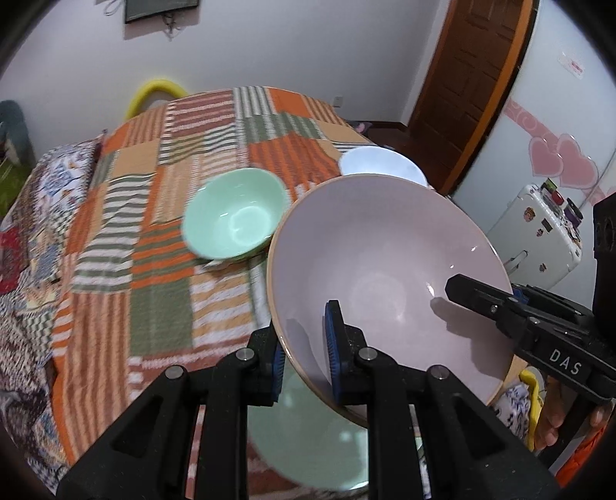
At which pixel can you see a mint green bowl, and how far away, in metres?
[237, 217], 0.335 metres

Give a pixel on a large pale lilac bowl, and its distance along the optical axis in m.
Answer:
(385, 269), 0.151 m

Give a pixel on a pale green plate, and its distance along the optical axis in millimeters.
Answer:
[320, 435], 184 millimeters

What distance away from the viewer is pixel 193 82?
96.4 centimetres

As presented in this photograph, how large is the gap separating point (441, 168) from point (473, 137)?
0.855m

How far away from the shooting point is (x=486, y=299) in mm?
104

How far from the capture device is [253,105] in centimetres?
54.1

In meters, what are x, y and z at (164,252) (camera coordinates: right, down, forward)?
(-0.214, 0.006, 0.305)

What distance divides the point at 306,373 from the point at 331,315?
0.028 m

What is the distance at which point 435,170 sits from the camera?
5.625 feet

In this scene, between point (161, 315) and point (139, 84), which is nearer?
point (161, 315)

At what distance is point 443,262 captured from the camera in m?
0.150

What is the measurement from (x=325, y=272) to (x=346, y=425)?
0.588 feet

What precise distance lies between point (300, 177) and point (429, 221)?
260 mm

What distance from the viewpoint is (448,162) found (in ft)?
5.582

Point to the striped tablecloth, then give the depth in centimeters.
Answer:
(154, 246), 30.9 centimeters

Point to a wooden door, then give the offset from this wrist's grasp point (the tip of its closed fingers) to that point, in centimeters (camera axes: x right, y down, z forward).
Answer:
[470, 77], offset (127.7, -139.3, 103.0)

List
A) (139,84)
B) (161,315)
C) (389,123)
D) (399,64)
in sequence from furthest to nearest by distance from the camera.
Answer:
(389,123) > (399,64) > (139,84) > (161,315)

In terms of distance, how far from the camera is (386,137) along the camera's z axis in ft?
6.198

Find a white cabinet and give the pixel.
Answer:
[539,239]

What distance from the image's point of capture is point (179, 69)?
2.796 ft

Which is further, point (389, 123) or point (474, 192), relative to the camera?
point (389, 123)

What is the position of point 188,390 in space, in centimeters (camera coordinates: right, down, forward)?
(-3.9, 4.6, 5.9)
